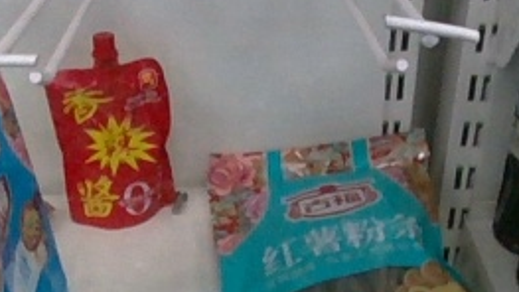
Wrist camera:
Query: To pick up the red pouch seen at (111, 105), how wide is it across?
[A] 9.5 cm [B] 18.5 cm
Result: A
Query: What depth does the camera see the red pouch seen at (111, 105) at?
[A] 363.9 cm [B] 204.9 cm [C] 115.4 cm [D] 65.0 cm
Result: D
